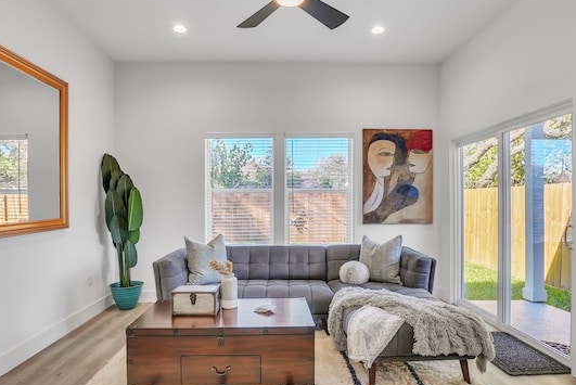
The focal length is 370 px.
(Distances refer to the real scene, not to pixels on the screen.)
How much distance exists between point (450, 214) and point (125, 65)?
4370mm

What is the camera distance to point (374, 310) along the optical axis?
8.47 feet

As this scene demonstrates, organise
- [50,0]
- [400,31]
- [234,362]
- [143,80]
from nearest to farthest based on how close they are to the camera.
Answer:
[234,362]
[50,0]
[400,31]
[143,80]

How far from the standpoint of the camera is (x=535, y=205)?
10.4 ft

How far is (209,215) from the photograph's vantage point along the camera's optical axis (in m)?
4.69

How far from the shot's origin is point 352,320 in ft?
8.48

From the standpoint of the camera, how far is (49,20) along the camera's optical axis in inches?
129

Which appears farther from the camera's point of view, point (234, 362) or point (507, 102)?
point (507, 102)

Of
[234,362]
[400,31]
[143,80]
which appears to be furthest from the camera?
[143,80]

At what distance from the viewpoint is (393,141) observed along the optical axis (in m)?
4.66

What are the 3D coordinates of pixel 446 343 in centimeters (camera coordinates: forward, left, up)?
(236, -100, -95)

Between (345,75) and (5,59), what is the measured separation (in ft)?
11.3

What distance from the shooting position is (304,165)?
472 cm

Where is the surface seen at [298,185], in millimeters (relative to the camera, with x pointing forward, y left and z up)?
(4723, -137, 84)

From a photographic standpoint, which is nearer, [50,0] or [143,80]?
[50,0]

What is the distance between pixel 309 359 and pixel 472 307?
8.54ft

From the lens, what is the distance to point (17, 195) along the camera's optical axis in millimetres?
2831

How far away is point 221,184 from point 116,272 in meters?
1.67

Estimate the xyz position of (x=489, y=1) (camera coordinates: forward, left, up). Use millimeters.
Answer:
(3223, -1745, 1653)

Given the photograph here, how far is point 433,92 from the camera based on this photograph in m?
4.72

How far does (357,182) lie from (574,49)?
8.23ft

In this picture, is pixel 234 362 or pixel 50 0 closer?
pixel 234 362

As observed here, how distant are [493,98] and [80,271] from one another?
443cm
